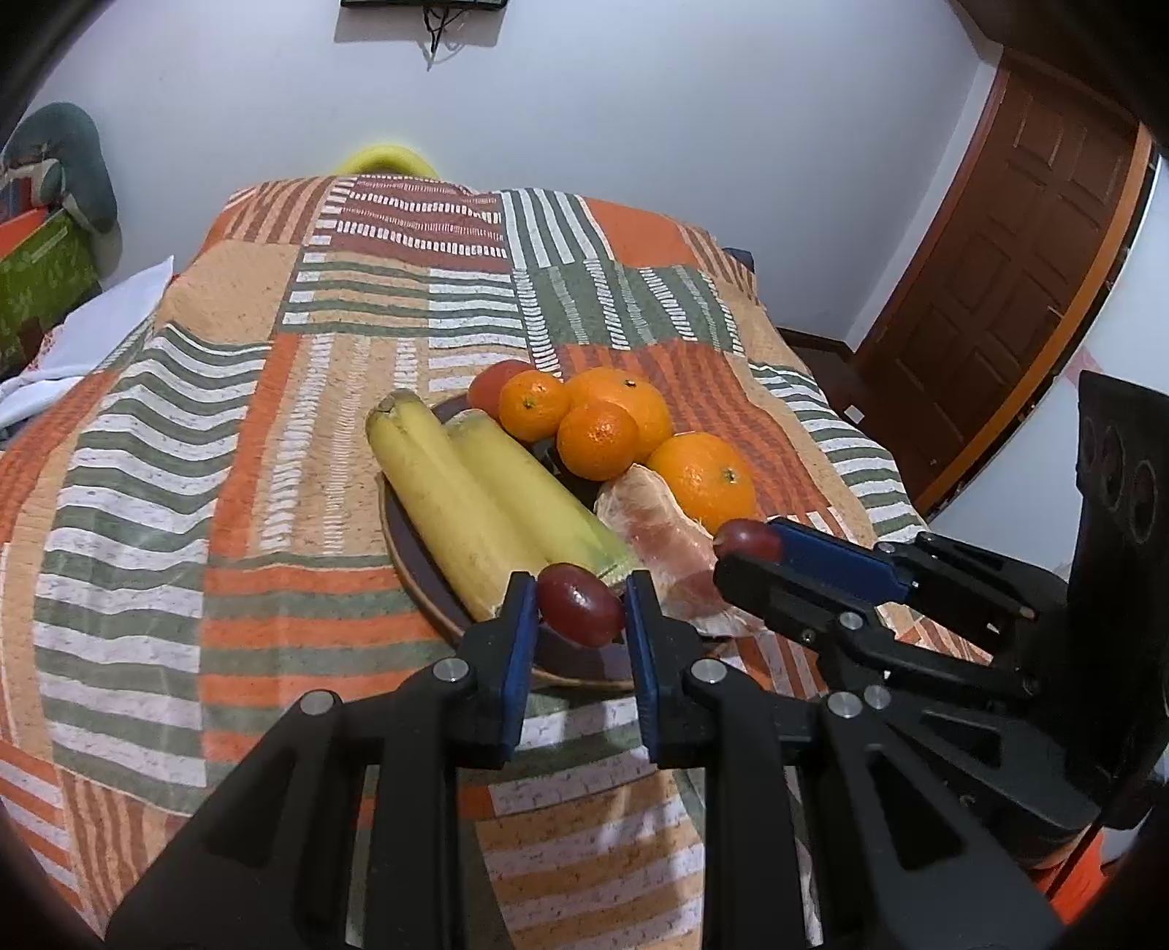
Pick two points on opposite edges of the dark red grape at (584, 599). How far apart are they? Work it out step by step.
True size ~ 1.9 cm
Edge pixels: (559, 634), (600, 579)
Size in pixels = sqrt((600 - 559)**2 + (634 - 579)**2) = 69 px
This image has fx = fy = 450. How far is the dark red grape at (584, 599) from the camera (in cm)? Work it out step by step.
Distance from the camera = focal length * true size / size in pixels = 450 * 1.9 / 69 = 12.4 cm
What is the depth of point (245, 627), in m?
0.137
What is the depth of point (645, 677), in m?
0.080
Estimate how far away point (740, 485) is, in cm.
21.1
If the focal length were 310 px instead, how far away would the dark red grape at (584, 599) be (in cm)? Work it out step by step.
Distance from the camera = focal length * true size / size in pixels = 310 * 1.9 / 69 = 8.5 cm
